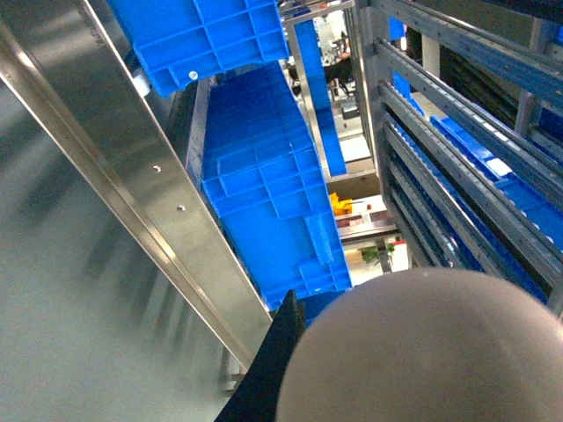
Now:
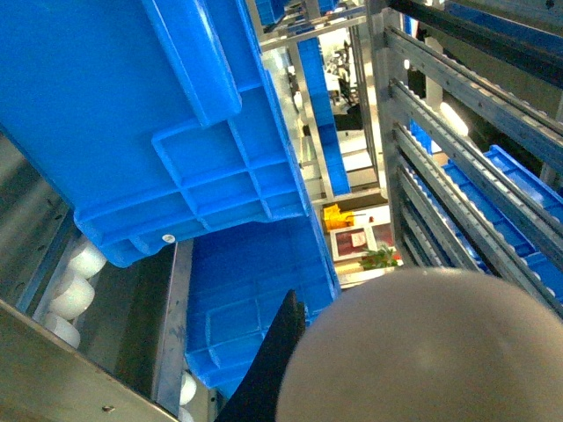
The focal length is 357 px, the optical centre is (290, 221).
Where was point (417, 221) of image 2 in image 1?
[401, 172]
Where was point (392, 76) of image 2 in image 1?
[376, 35]
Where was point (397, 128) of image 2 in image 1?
[382, 84]
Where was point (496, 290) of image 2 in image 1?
on the gripper
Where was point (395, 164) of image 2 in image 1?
[381, 121]
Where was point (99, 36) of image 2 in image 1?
out of view
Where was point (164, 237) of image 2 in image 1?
[190, 74]
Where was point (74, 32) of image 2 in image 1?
out of view
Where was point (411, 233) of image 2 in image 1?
[398, 187]
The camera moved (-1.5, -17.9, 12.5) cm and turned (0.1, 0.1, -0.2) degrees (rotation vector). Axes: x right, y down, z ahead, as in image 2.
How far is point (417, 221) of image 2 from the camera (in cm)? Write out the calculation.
In image 1: (401, 172)
Lens distortion: small
Corrected for the turn = (401, 172) rotated by (-0.1, -0.1, 0.2) degrees = (400, 173)
Parallax in y = 173 - 221 = -48 px
Pixels from centre = 173 - 221 = -48 px
Depth = (focal length × move down - pixels from centre × move ahead) / parallax = (357 × (-17.9) - (-48) × 12.5) / (-48) = (-6390.3 - (-600)) / (-48) = -5790.3 / (-48) = 120.6 cm
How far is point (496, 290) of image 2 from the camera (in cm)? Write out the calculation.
In image 1: it moves with the camera, so can't triangulate
Depth ≈ 7.2 cm
